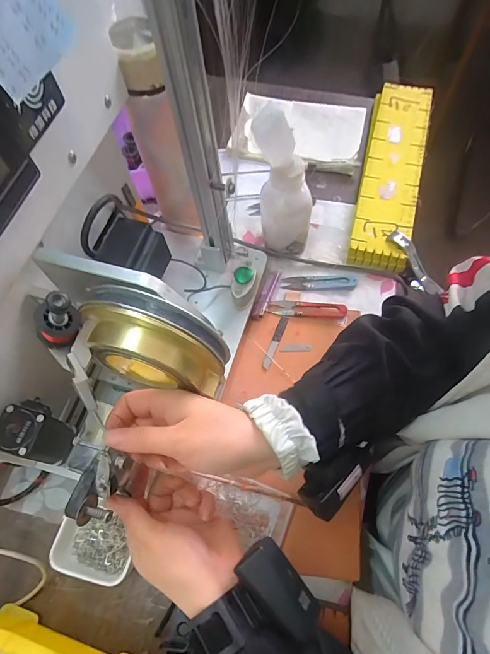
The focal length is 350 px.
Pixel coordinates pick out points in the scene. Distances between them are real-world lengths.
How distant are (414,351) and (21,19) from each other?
335 millimetres

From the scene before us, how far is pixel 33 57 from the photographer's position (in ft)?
0.866

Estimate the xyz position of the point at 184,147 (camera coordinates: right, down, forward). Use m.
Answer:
(-0.053, -0.157, 0.365)

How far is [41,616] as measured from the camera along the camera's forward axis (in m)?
0.322

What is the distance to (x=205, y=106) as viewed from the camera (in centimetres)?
35.4

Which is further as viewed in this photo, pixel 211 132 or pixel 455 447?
pixel 211 132

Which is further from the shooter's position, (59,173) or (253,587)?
(59,173)

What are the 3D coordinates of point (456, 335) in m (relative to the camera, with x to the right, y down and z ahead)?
(0.166, 0.010, 0.267)

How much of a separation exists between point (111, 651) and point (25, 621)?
0.303 feet

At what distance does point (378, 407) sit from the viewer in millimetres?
270

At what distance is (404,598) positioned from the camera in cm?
22.8

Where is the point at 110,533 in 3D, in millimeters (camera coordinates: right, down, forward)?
(-142, 220, 344)

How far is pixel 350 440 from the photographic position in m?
0.286

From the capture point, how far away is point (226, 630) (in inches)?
8.44

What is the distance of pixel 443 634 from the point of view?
174 mm

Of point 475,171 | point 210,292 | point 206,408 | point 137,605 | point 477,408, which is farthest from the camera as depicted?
point 475,171

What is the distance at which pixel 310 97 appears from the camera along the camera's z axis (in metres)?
0.694

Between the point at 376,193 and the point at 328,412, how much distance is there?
0.397 metres

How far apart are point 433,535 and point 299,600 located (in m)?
0.108

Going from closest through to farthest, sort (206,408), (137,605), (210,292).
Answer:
(206,408)
(137,605)
(210,292)

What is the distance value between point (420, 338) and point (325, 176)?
0.401 metres

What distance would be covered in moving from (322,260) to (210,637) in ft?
1.481

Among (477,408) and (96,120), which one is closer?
(477,408)
